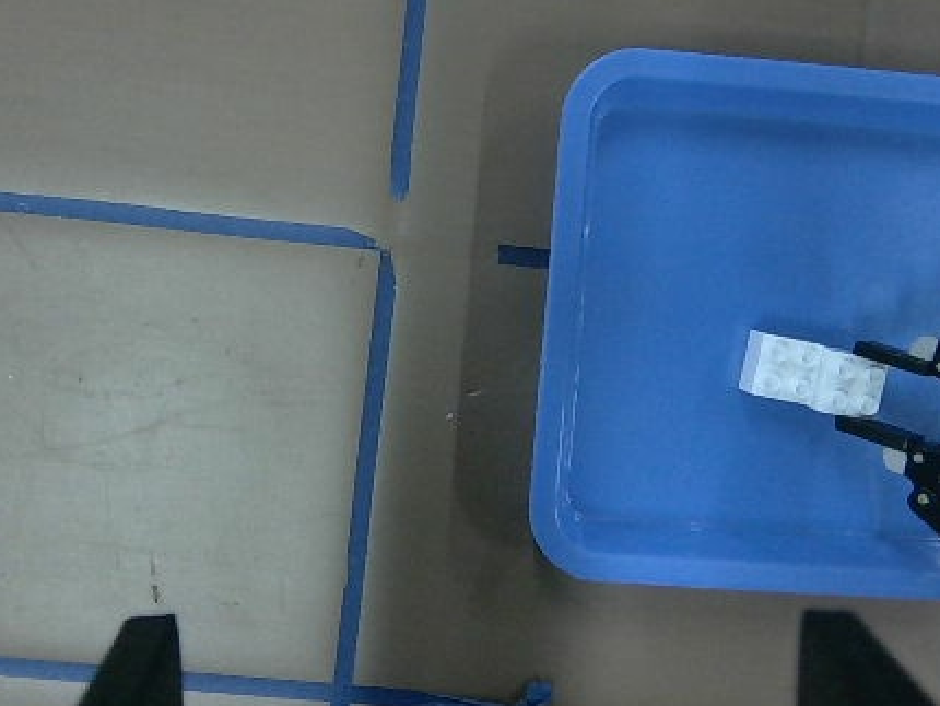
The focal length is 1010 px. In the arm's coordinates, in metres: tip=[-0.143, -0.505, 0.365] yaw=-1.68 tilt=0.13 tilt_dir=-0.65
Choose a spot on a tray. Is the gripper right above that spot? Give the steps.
Tray: pixel (836, 206)
Where the gripper would land: (398, 371)
Offset right in the image ≈ 0.233 m
Offset up in the image ≈ 0.082 m
Image right, in the arm's axes = (cos(yaw), sin(yaw)) = (cos(-1.68), sin(-1.68)) = (-0.109, -0.994)
Image up, in the arm's axes = (-sin(yaw), cos(yaw)) = (0.994, -0.109)
Move = offset right × image right + offset up × image up = 0.233 × (-0.109, -0.994) + 0.082 × (0.994, -0.109) = (0.056, -0.241) m
Goal = tip + move = (-0.143, -0.505) + (0.056, -0.241) = (-0.087, -0.746) m
Distance to move = √(0.056² + (-0.241)²) = 0.247 m
Lined up (within 0.02 m)? 0.247 ≥ 0.02, so no
